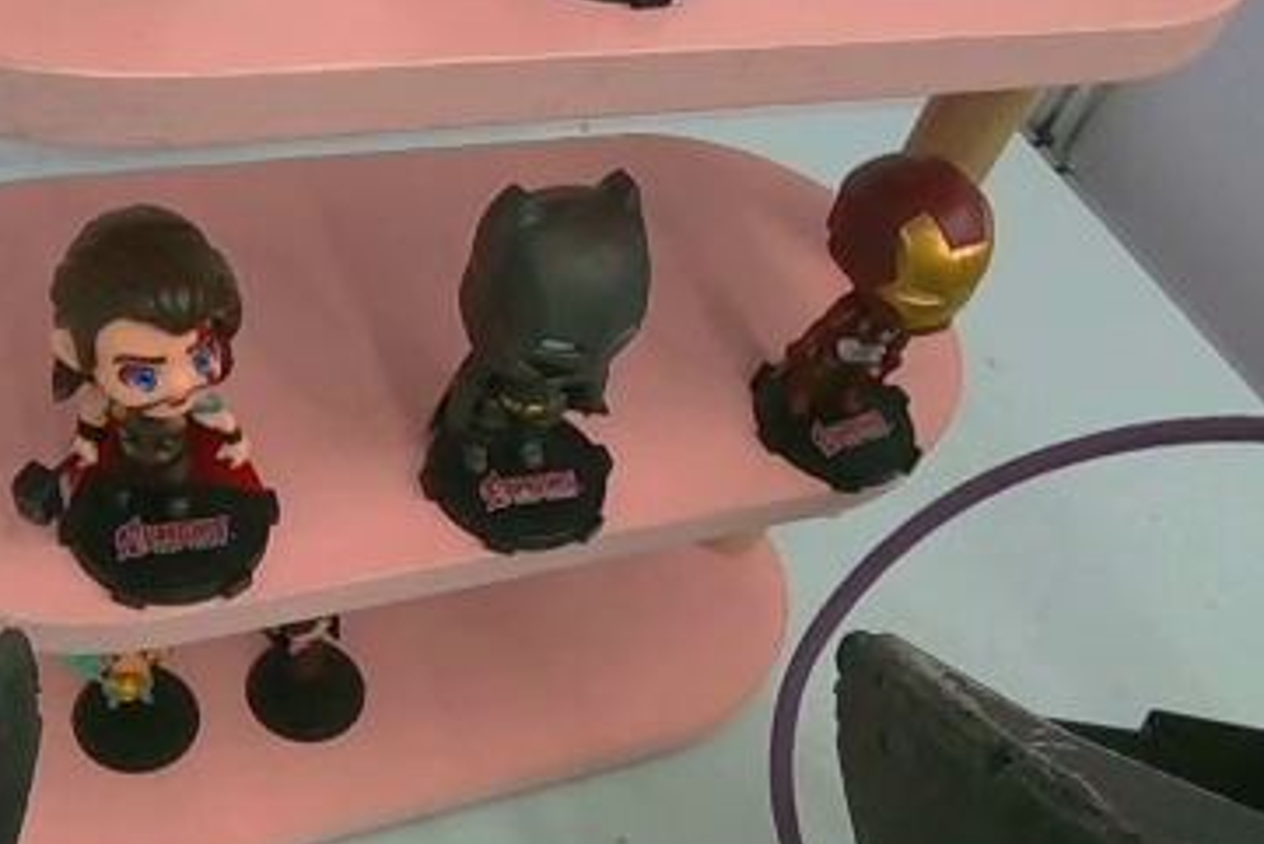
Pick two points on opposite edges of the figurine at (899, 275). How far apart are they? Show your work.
Actual span ≈ 10.3 cm
Edges: (812, 470), (950, 164)
Apparent span = √((950 - 812)² + (470 - 164)²) = 336 px
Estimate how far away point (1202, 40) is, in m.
0.330
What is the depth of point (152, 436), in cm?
34.2
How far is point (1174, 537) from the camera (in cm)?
73.8
